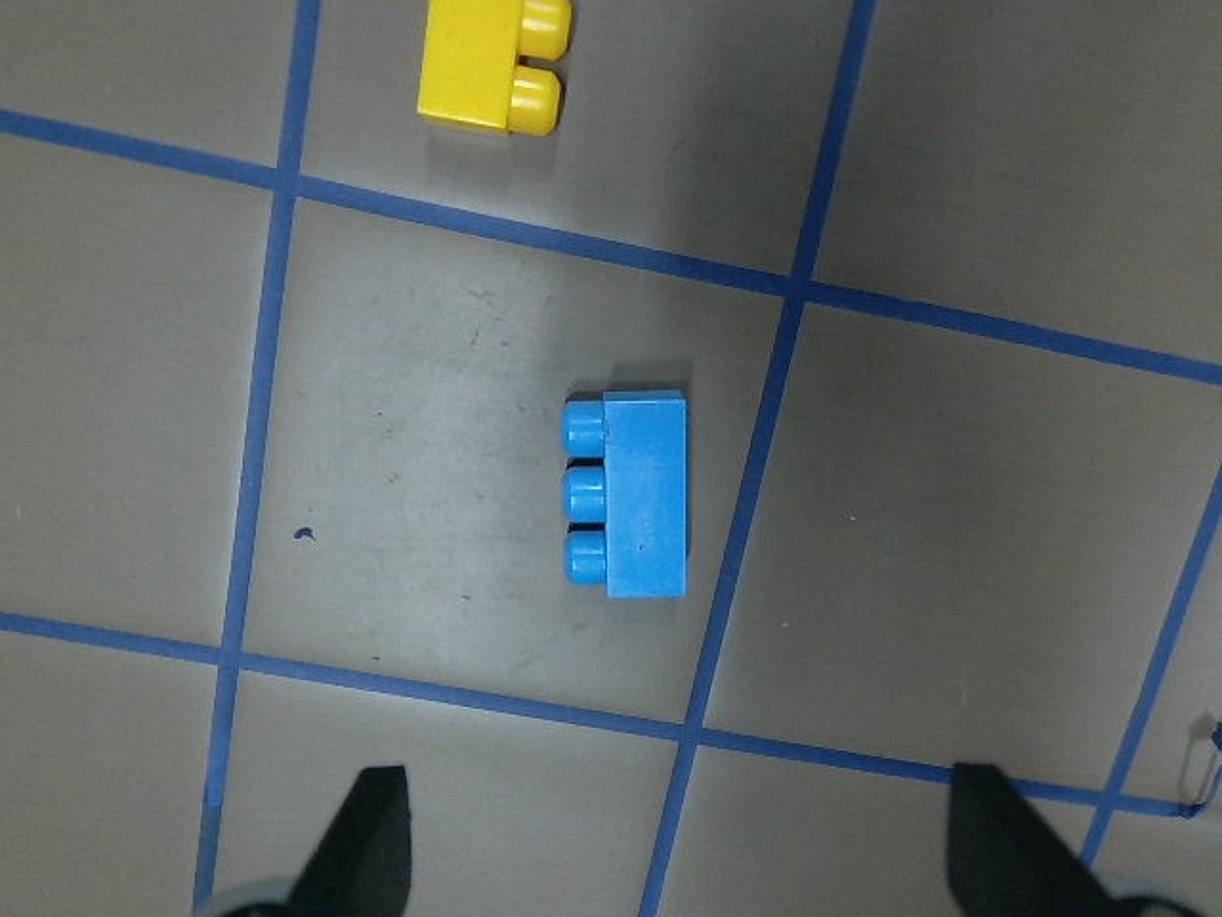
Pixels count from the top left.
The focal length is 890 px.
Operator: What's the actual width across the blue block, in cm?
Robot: About 5.7 centimeters.
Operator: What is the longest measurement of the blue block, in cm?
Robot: About 9.7 centimeters.
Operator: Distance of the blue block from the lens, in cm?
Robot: About 40.9 centimeters.
